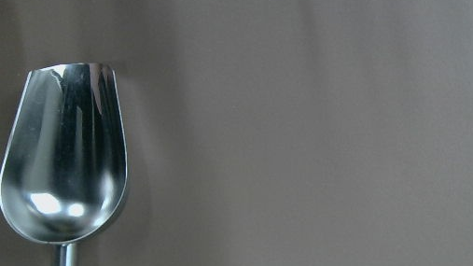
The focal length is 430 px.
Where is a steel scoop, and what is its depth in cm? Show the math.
Location: (66, 158)
Edges: (6, 221), (109, 221)
Size in pixels = 109 - 6 = 103 px
Actual size ≈ 7.5 cm
Depth = focal length · actual size / size in pixels = 430 · 7.5 / 103 = 31.3 cm
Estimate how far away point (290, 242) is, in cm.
36.2
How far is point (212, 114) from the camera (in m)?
0.36
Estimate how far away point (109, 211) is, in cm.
33.1
